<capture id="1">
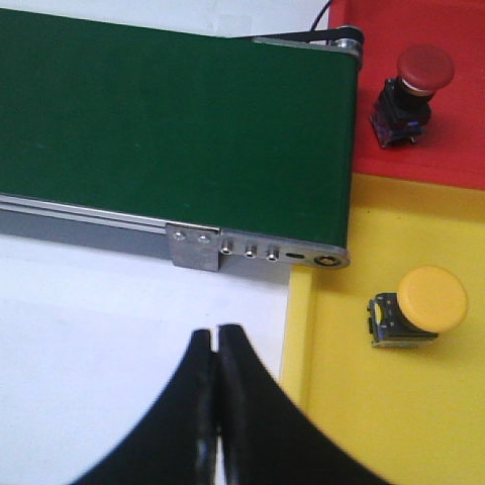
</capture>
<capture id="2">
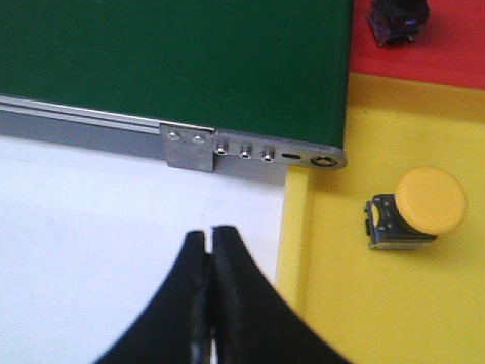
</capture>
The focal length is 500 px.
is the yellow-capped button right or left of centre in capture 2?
right
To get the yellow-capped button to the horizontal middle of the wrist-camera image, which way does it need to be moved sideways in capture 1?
left
